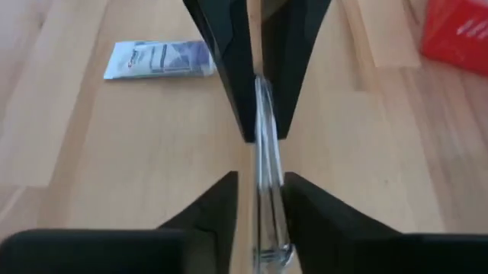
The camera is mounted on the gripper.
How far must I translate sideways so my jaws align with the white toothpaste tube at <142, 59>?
left by 8.3 cm
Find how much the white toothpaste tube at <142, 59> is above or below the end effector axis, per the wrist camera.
up by 4.6 cm
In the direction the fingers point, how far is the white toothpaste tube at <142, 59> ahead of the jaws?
9.3 cm
